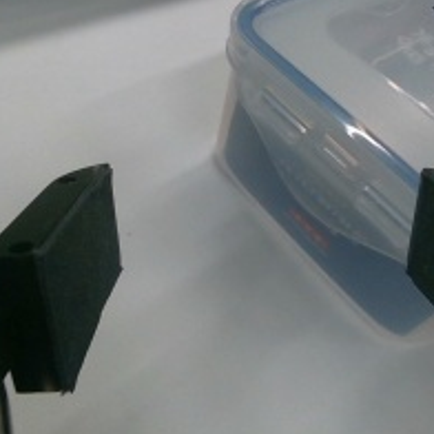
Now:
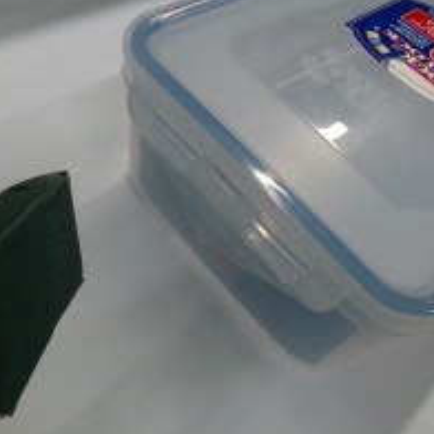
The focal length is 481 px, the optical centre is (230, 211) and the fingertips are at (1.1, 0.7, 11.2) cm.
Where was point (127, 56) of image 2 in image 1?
[233, 37]
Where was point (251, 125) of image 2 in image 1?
[355, 97]
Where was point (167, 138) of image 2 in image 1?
[275, 112]
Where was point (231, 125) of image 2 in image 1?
[337, 97]
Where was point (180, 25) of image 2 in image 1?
[281, 8]
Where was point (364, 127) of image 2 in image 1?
out of view
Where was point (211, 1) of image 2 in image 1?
out of view
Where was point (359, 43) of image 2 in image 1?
out of view
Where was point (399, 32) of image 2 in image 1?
out of view
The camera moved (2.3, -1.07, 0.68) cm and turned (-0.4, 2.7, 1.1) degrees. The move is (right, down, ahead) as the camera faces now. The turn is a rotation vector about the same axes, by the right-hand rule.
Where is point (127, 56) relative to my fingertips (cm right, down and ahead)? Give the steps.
Same point in image 1: (233, 37)
Lens distortion: small
With the camera's turn undone = (233, 37) rotated by (0.4, -2.7, -1.1) degrees = (207, 33)
Parallax in x = 207 - 127 = 80 px
Pixels from centre = 207 - 230 = -23 px
Depth = (focal length * move right - pixels from centre * move ahead) / parallax = (481 * 2.3 - (-23) * 0.68) / 80 = (1106.3 - (-15.64)) / 80 = 1121.94 / 80 = 14.0 cm
Right of the camera = (x - centre x) * depth / focal length = (127 - 230) * 14.0 / 481 = -3.0 cm
Down from the camera = (y - centre y) * depth / focal length = (56 - 211) * 14.0 / 481 = -4.5 cm
From the fingertips = (right, down, depth) - fingertips = (-3.0, -4.5, 14.0) - (1.1, 0.7, 11.2) = (-4.1, -5.2, 2.8) cm
Between the fingers? no
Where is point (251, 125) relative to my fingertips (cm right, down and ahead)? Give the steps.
Same point in image 1: (355, 97)
Lens distortion: small
With the camera's turn undone = (355, 97) rotated by (0.4, -2.7, -1.1) degrees = (329, 93)
Parallax in x = 329 - 251 = 78 px
Pixels from centre = 329 - 230 = 99 px
Depth = (focal length * move right - pixels from centre * move ahead) / parallax = (481 * 2.3 - 99 * 0.68) / 78 = (1106.3 - 67.32) / 78 = 1038.98 / 78 = 13.3 cm
Right of the camera = (x - centre x) * depth / focal length = (251 - 230) * 13.3 / 481 = 0.6 cm
Down from the camera = (y - centre y) * depth / focal length = (125 - 211) * 13.3 / 481 = -2.4 cm
From the fingertips = (right, down, depth) - fingertips = (0.6, -2.4, 13.3) - (1.1, 0.7, 11.2) = (-0.5, -3.1, 2.1) cm
Between the fingers? no
